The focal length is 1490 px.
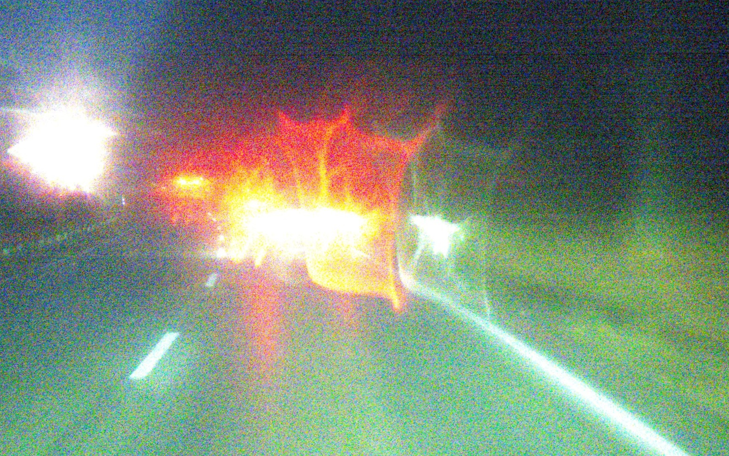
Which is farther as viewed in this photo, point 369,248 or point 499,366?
point 369,248

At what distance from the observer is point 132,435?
30.6 feet

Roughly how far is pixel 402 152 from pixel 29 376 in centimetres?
5065

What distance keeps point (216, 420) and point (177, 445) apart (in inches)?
39.5

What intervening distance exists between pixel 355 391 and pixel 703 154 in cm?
1512

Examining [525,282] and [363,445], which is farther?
[525,282]

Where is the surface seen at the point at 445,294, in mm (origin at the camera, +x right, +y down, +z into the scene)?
(1234, 1004, 22864)

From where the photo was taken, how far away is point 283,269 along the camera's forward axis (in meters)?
27.8

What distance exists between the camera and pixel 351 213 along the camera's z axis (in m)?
27.9

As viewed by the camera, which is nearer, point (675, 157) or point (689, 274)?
point (689, 274)

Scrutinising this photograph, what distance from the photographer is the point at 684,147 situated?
79.3 feet

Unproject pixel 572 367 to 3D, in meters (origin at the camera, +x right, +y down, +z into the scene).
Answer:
(1.76, 1.17, 12.67)

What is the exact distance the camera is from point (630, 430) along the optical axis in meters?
9.95

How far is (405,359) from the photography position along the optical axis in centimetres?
1424

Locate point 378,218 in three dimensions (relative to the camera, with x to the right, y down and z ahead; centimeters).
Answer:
(26, -18, 2791)

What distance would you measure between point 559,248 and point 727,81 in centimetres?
487

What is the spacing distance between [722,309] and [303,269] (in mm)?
11851

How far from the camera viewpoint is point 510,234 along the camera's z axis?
32.3 metres

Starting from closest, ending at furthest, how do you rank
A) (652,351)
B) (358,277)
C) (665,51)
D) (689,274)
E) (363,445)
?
(363,445) < (652,351) < (689,274) < (665,51) < (358,277)

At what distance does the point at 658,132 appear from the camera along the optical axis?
78.1ft

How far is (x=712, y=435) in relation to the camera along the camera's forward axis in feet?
30.8

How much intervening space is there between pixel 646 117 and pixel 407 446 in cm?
1553

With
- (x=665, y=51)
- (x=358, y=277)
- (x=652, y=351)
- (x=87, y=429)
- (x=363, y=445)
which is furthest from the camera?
(x=358, y=277)
